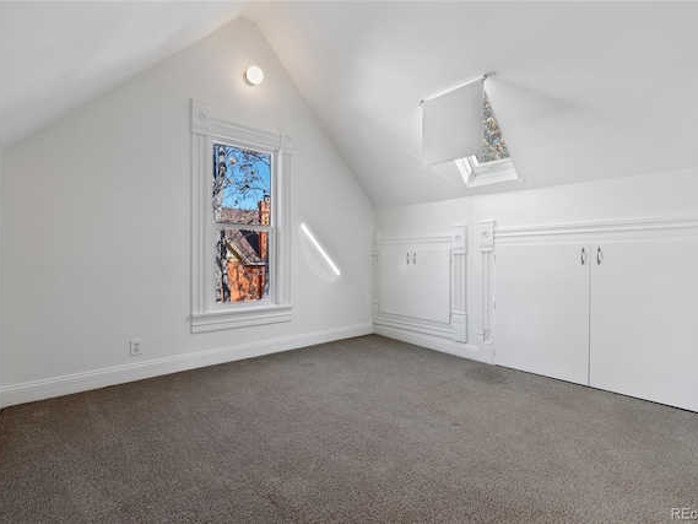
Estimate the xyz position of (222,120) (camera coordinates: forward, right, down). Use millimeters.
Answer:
(3497, -1122, -1256)

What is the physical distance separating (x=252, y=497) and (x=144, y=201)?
2.40 metres

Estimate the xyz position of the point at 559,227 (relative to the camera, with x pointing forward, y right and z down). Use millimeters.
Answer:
(3052, 1676, -272)

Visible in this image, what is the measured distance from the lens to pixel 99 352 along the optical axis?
2.90 metres

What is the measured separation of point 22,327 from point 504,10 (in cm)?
361

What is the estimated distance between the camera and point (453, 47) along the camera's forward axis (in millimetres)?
2648

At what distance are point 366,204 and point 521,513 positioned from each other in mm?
3676

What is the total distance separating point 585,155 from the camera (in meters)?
2.73

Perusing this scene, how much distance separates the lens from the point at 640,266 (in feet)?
8.59

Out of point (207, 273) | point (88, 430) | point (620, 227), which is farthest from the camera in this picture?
point (207, 273)

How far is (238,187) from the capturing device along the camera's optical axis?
372 cm

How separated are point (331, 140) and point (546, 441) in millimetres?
3466

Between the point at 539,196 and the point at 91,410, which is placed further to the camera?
the point at 539,196

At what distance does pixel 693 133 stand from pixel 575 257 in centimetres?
105

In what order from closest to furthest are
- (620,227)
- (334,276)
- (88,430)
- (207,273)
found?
(88,430) < (620,227) < (207,273) < (334,276)

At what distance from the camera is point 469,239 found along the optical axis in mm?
3736

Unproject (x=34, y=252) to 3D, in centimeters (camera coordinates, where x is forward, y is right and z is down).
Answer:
(265, -209, -7)

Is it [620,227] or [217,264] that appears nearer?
[620,227]

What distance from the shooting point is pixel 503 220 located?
3442 mm

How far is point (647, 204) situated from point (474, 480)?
7.25ft

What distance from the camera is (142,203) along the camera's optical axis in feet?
10.1

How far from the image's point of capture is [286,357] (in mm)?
3707
